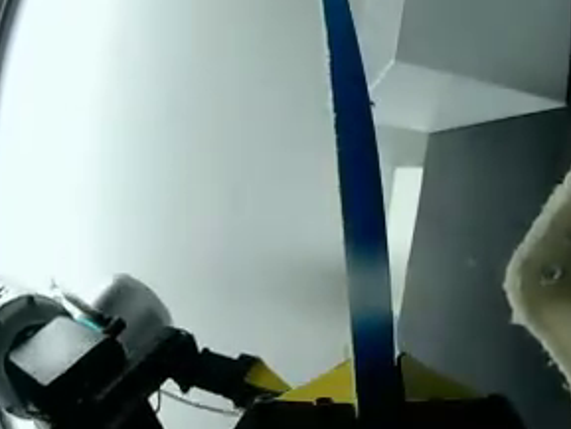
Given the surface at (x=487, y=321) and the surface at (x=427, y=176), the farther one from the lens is the surface at (x=427, y=176).
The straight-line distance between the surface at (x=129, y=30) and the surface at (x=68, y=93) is 1.2 ft.
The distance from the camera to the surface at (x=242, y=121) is 4.9 ft.
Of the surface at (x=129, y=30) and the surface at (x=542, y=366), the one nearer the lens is the surface at (x=542, y=366).
